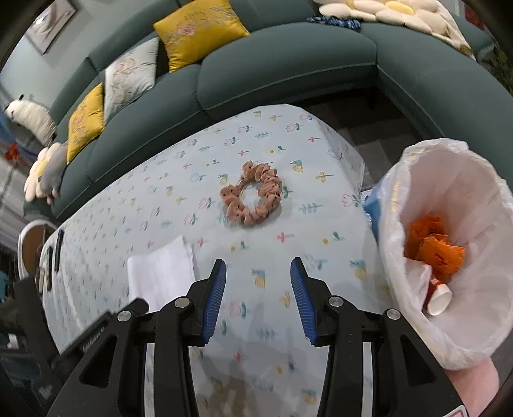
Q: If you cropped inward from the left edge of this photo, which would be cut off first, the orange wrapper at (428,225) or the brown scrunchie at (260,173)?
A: the brown scrunchie
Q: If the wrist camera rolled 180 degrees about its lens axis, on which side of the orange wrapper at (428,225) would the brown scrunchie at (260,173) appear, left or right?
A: right
